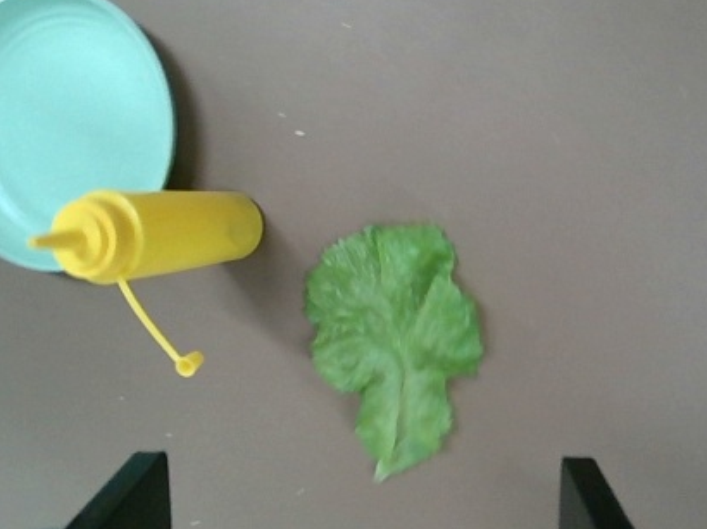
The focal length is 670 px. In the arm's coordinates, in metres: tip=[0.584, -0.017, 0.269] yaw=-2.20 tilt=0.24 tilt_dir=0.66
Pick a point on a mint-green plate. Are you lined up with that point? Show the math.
Mint-green plate: at (52, 104)
Going straight down, the gripper lands at: (488, 301)
Gap right in the picture ≈ -0.317 m
Gap up in the picture ≈ 0.137 m
Picture right, in the arm's axes = (cos(yaw), sin(yaw)) = (cos(-2.20), sin(-2.20)) = (-0.589, -0.808)
Picture up, in the arm's axes = (-sin(yaw), cos(yaw)) = (0.808, -0.589)
Move = gap right · picture right + gap up · picture up = -0.317 · (-0.589, -0.808) + 0.137 · (0.808, -0.589) = (0.297, 0.175) m
Goal = tip + move = (0.584, -0.017) + (0.297, 0.175) = (0.881, 0.158) m
Length of the move = √(0.297² + 0.175²) = 0.345 m
Lined up (within 0.02 m)? 0.345 ≥ 0.02, so no
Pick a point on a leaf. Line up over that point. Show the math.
Leaf: at (397, 328)
Going straight down, the gripper lands at: (488, 301)
Gap right in the picture ≈ -0.057 m
Gap up in the picture ≈ -0.018 m
Picture right, in the arm's axes = (cos(yaw), sin(yaw)) = (cos(-2.20), sin(-2.20)) = (-0.589, -0.808)
Picture up, in the arm's axes = (-sin(yaw), cos(yaw)) = (0.808, -0.589)
Move = gap right · picture right + gap up · picture up = -0.057 · (-0.589, -0.808) + (-0.018) · (0.808, -0.589) = (0.019, 0.057) m
Goal = tip + move = (0.584, -0.017) + (0.019, 0.057) = (0.603, 0.040) m
Length of the move = √(0.019² + 0.057²) = 0.060 m
Lined up to begin with (within 0.02 m)? 0.060 ≥ 0.02, so no
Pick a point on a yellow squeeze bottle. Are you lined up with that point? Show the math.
Yellow squeeze bottle: at (118, 238)
Going straight down, the gripper lands at: (488, 301)
Gap right in the picture ≈ -0.161 m
Gap up in the picture ≈ 0.048 m
Picture right, in the arm's axes = (cos(yaw), sin(yaw)) = (cos(-2.20), sin(-2.20)) = (-0.589, -0.808)
Picture up, in the arm's axes = (-sin(yaw), cos(yaw)) = (0.808, -0.589)
Move = gap right · picture right + gap up · picture up = -0.161 · (-0.589, -0.808) + 0.048 · (0.808, -0.589) = (0.134, 0.102) m
Goal = tip + move = (0.584, -0.017) + (0.134, 0.102) = (0.718, 0.085) m
Length of the move = √(0.134² + 0.102²) = 0.168 m
Lined up (within 0.02 m)? 0.168 ≥ 0.02, so no
